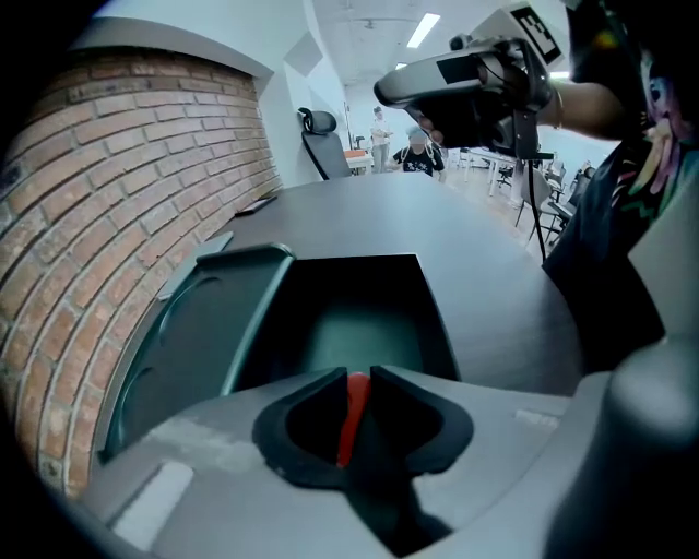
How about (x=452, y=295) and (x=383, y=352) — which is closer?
(x=383, y=352)

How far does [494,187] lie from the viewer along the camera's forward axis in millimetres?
2317

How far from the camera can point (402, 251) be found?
24.6 centimetres

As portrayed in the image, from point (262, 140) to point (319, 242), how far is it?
2.893 feet

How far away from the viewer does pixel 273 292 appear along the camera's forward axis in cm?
11.7

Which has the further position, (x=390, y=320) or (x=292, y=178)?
(x=292, y=178)

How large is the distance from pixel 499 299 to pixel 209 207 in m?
0.760

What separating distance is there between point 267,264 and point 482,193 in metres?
3.614

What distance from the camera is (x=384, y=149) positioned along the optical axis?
2.618m

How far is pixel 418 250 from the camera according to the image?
241 millimetres

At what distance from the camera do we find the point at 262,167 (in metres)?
0.690

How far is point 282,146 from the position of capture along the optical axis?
72.7cm

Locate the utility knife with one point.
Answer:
(351, 413)

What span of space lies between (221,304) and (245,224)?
0.454 meters

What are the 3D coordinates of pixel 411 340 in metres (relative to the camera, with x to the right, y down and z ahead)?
(0.055, 0.054, 0.147)

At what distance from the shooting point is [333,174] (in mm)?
829

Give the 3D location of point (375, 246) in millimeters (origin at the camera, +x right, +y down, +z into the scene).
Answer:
(37, -60, 264)

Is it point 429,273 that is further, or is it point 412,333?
point 429,273
